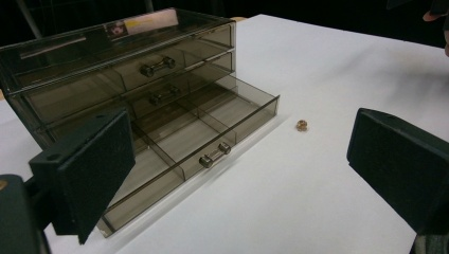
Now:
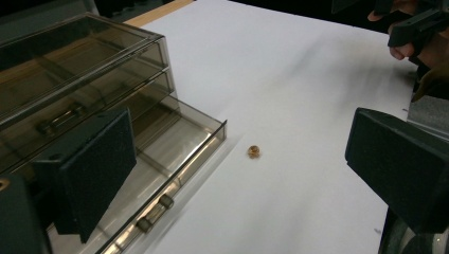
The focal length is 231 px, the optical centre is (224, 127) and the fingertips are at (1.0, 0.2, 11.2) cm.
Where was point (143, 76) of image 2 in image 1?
[208, 54]
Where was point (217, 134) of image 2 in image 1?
[270, 107]
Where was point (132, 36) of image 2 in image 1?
[206, 20]
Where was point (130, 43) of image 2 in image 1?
[204, 24]
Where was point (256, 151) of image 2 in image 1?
[304, 125]
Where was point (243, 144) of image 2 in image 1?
[291, 120]
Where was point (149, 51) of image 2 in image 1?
[221, 31]
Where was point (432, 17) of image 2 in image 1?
out of view
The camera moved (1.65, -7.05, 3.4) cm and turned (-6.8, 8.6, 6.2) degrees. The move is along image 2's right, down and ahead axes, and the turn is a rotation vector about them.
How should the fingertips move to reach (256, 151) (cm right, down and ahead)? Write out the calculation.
In image 1: (304, 125)
Lens distortion: small
Without the rotation = (304, 125) rotated by (6.8, -8.6, -6.2) degrees = (265, 91)
Shift in y = 91 − 151 = -60 px
Pixels from centre = 91 − 127 = -36 px
Depth = (focal length × move down − pixels from centre × move ahead) ÷ shift = (231 × (-7.05) − (-36) × 3.4) ÷ (-60) = (-1628.55 − (-122.4)) ÷ (-60) = -1506.15 ÷ (-60) = 25.1 cm
Right of the camera = (x − centre x) × depth ÷ focal length = (256 − 224) × 25.1 ÷ 231 = 3.5 cm
Down from the camera = (y − centre y) × depth ÷ focal length = (151 − 127) × 25.1 ÷ 231 = 2.6 cm
From the fingertips = (right, down, depth) − fingertips = (3.5, 2.6, 25.1) − (1.0, 0.2, 11.2) = (2.5, 2.4, 13.9) cm
Would closing now pinch that exact spot? no
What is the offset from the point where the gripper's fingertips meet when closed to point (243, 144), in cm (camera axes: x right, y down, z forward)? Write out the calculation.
In image 1: (291, 120)
Lens distortion: small
Without the rotation = (291, 120) rotated by (6.8, -8.6, -6.2) degrees = (253, 88)
Shift in y = 88 − 144 = -56 px
Pixels from centre = 88 − 127 = -39 px
Depth = (focal length × move down − pixels from centre × move ahead) ÷ shift = (231 × (-7.05) − (-39) × 3.4) ÷ (-56) = (-1628.55 − (-132.6)) ÷ (-56) = -1495.95 ÷ (-56) = 26.7 cm
Right of the camera = (x − centre x) × depth ÷ focal length = (243 − 224) × 26.7 ÷ 231 = 2.2 cm
Down from the camera = (y − centre y) × depth ÷ focal length = (144 − 127) × 26.7 ÷ 231 = 2.0 cm
From the fingertips = (right, down, depth) − fingertips = (2.2, 2.0, 26.7) − (1.0, 0.2, 11.2) = (1.2, 1.8, 15.5) cm
Would closing now pinch that exact spot? no
